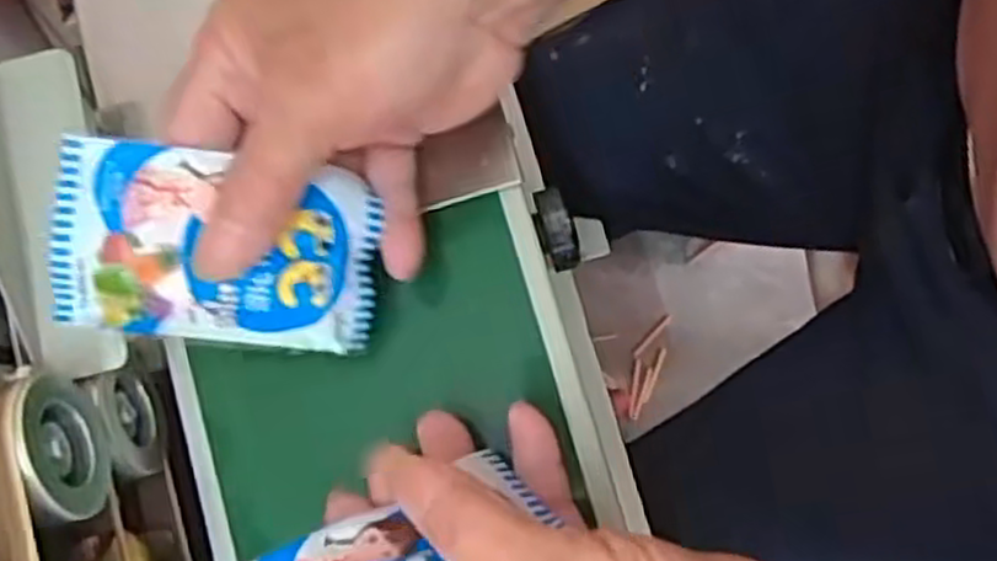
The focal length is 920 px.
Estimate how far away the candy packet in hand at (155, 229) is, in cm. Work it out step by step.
Edge pixels: (50, 229), (377, 259)
Physical size ≈ 11.0 cm
Size in the image = √((377 − 50)² + (259 − 229)²) = 328 px
Depth = focal length × physical size / size in the image = 920 × 11.0 / 328 = 30.9 cm
